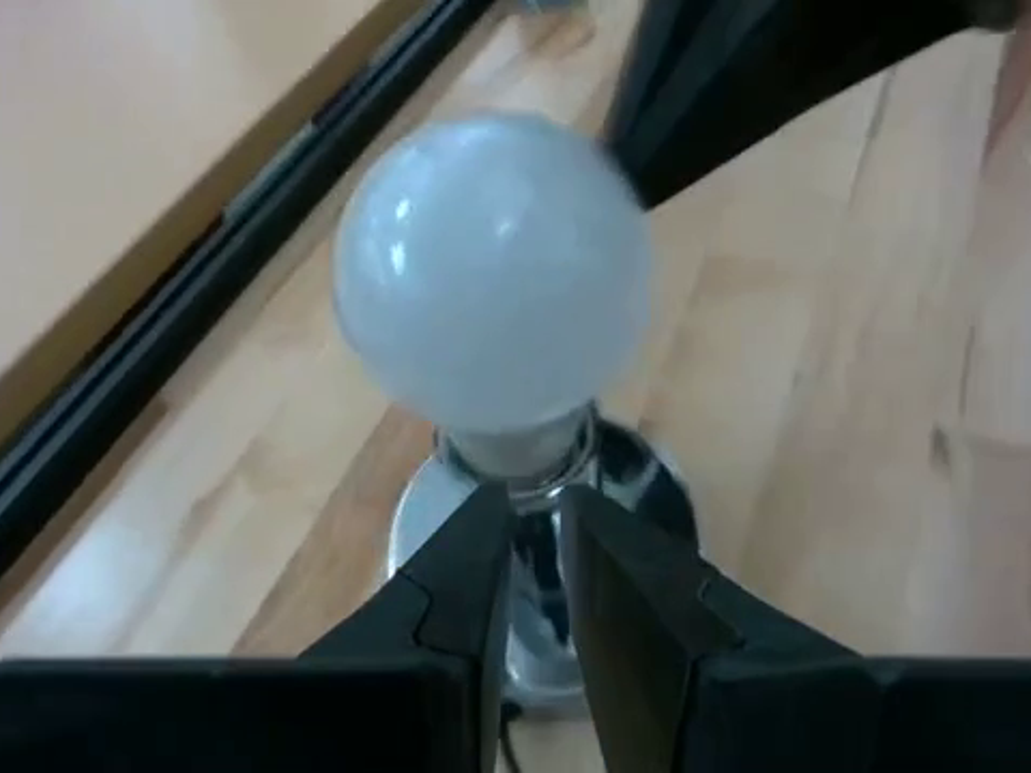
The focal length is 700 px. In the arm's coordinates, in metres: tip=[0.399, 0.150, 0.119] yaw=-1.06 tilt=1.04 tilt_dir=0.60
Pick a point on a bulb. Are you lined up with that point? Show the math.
Bulb: at (495, 271)
Spot straight below the gripper: (575, 716)
Offset right in the picture ≈ -0.002 m
Offset up in the picture ≈ 0.029 m
Picture right, in the arm's axes = (cos(yaw), sin(yaw)) = (cos(-1.06), sin(-1.06)) = (0.489, -0.872)
Picture up, in the arm's axes = (-sin(yaw), cos(yaw)) = (0.872, 0.489)
Move = offset right × picture right + offset up × picture up = -0.002 × (0.489, -0.872) + 0.029 × (0.872, 0.489) = (0.024, 0.016) m
Goal = tip + move = (0.399, 0.150) + (0.024, 0.016) = (0.423, 0.166) m
Length of the move = √(0.024² + 0.016²) = 0.029 m
Lined up (within 0.02 m)? 0.029 ≥ 0.02, so no
